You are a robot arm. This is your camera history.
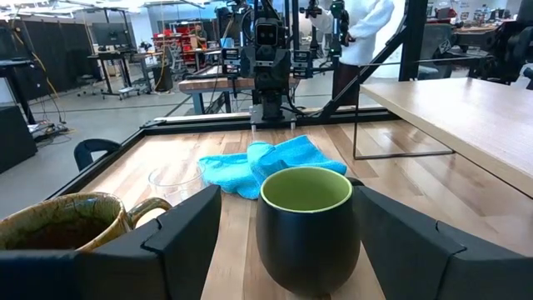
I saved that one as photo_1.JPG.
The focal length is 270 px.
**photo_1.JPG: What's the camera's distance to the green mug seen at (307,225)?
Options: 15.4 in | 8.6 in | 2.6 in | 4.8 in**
8.6 in

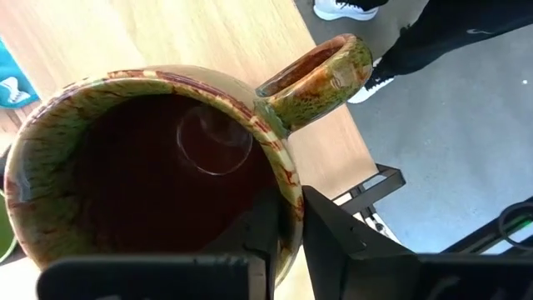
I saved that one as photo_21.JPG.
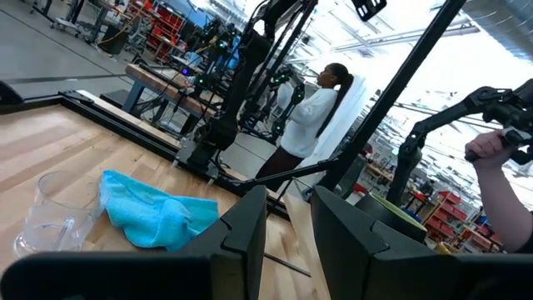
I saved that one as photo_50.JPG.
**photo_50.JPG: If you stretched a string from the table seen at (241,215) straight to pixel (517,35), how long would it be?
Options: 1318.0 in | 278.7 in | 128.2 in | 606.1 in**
128.2 in

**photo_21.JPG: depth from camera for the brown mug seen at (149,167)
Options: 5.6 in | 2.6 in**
5.6 in

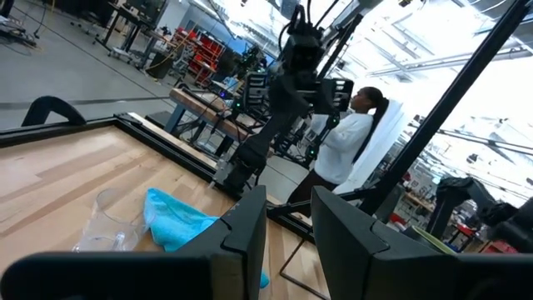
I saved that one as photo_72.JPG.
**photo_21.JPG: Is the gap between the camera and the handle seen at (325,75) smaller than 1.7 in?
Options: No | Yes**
No

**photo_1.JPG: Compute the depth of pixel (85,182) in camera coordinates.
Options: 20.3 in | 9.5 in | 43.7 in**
20.3 in

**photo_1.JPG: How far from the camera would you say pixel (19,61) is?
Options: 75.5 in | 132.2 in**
132.2 in

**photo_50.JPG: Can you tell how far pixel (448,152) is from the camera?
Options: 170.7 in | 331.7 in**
170.7 in

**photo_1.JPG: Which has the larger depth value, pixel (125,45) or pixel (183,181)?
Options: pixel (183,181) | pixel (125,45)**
pixel (125,45)

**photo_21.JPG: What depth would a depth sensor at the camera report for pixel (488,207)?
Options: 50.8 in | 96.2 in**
50.8 in

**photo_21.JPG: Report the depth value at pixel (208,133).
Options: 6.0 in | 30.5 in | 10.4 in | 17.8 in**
6.0 in

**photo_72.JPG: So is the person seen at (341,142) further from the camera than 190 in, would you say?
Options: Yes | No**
No

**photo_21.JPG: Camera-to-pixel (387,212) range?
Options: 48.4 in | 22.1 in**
48.4 in

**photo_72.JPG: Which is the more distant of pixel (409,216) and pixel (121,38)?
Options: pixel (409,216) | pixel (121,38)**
pixel (121,38)

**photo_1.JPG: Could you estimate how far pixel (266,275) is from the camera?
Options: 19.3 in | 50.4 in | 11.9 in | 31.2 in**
11.9 in

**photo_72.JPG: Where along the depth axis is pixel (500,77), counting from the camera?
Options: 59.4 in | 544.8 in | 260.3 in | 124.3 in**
124.3 in

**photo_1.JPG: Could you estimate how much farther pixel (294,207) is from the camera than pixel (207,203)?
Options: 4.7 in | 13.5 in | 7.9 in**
7.9 in

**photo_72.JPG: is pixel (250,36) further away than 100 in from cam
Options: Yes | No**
Yes

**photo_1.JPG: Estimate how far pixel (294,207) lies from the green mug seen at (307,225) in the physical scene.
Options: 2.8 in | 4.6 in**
2.8 in

